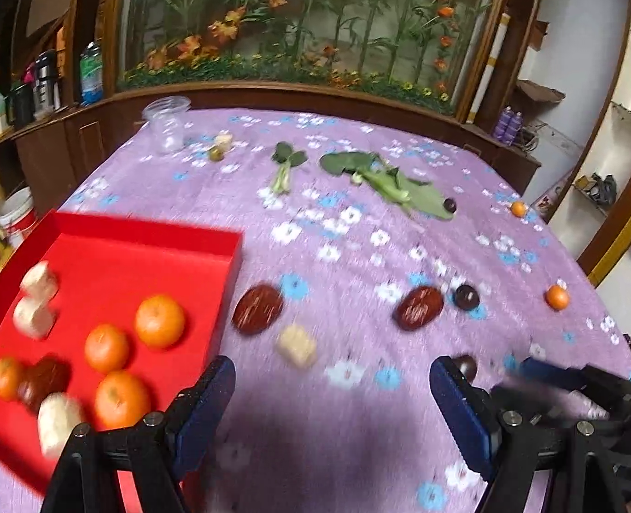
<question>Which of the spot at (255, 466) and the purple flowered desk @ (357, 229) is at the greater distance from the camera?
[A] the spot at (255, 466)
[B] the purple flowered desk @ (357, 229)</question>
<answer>[B] the purple flowered desk @ (357, 229)</answer>
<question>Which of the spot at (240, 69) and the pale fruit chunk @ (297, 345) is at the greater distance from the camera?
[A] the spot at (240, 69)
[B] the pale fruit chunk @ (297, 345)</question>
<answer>[A] the spot at (240, 69)</answer>
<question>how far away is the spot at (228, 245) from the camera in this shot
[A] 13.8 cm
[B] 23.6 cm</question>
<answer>[B] 23.6 cm</answer>
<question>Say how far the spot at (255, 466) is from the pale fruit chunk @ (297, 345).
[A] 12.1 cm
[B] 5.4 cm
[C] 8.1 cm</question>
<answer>[C] 8.1 cm</answer>
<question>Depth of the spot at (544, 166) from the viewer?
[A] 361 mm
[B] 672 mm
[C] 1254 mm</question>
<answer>[C] 1254 mm</answer>
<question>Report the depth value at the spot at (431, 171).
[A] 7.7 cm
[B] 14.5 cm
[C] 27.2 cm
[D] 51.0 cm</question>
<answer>[D] 51.0 cm</answer>
